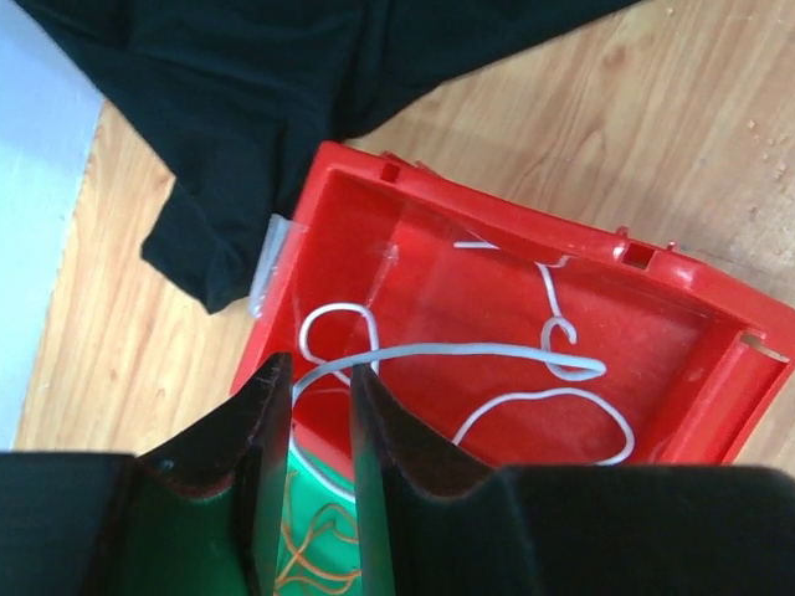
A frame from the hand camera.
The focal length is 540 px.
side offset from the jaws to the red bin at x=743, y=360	Right by 14 cm.
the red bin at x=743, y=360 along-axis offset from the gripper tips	2 cm.
